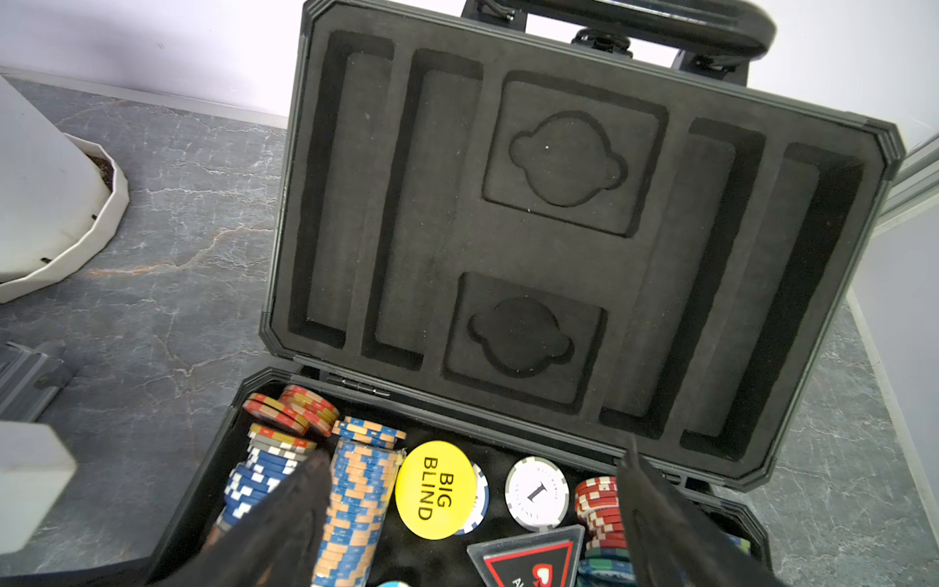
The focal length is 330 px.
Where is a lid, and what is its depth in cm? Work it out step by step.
Pixel: (572, 231)
Endpoints: (284, 177), (833, 313)
Size in pixels = sqrt((833 - 284)**2 + (313 - 177)**2) = 566 px
Physical size ~ 31.4 cm
Depth = focal length * physical size / size in pixels = 330 * 31.4 / 566 = 18.3 cm
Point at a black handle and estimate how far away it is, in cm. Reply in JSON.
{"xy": [709, 27], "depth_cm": 14.1}
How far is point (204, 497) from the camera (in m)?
0.184
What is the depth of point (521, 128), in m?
0.182
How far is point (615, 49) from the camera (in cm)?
16.7
